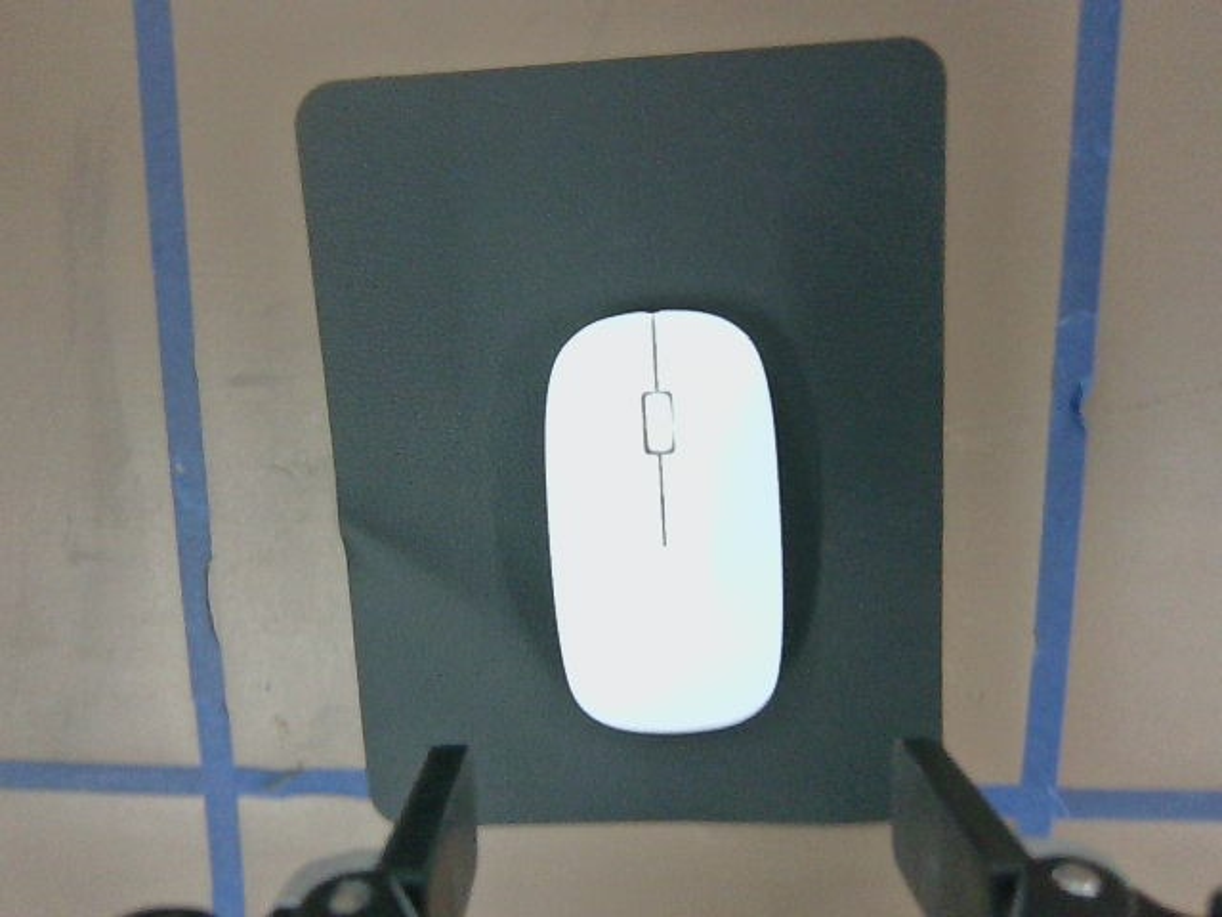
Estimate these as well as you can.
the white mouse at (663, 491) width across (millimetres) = 58
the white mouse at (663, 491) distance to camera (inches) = 9
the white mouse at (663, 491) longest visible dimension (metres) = 0.11
